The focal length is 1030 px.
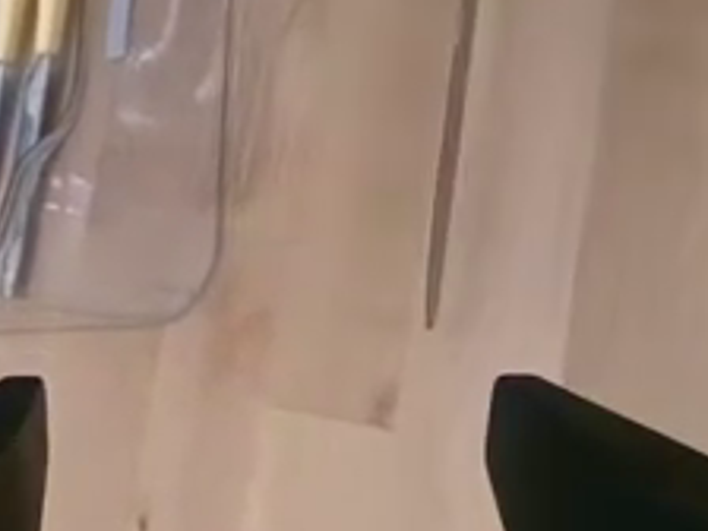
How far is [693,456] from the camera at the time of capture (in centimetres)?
9.1

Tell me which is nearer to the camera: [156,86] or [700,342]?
[700,342]

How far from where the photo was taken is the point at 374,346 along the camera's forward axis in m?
0.318

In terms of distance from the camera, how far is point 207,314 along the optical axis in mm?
351

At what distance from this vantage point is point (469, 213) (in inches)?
12.30

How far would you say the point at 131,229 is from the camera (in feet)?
1.231

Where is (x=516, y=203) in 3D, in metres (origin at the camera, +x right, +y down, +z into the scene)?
(0.045, -0.018, 0.306)

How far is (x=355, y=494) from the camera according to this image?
1.018ft

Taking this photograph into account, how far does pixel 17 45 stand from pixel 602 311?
0.880 ft

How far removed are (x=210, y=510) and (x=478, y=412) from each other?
97mm

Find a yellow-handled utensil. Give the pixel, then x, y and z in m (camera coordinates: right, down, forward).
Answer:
(466, 14), at (0.033, -0.078, 0.326)

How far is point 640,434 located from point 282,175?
26.2 cm

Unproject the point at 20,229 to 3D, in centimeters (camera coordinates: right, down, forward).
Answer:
(-13.6, -1.5, 40.3)

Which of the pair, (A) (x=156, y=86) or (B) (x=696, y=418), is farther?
(A) (x=156, y=86)

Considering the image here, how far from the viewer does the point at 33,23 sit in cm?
42.0

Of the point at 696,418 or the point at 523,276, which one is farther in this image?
the point at 523,276

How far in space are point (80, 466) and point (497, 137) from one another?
0.610 feet

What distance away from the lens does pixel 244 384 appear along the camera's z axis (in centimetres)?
33.7
